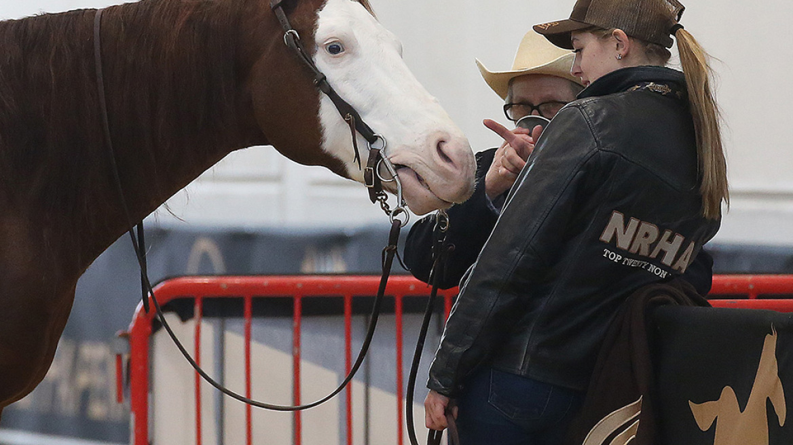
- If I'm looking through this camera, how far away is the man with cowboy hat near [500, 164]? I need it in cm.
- Around 234.6 cm.
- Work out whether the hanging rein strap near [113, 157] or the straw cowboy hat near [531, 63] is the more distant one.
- It's the straw cowboy hat.
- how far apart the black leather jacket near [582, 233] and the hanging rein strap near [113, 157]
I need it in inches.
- That's roughly 35.1 in.
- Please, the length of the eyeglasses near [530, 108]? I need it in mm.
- Probably 145 mm.
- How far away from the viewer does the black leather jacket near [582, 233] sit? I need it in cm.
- The depth is 204.1 cm.
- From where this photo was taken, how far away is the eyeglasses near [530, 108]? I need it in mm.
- About 2662 mm from the camera.
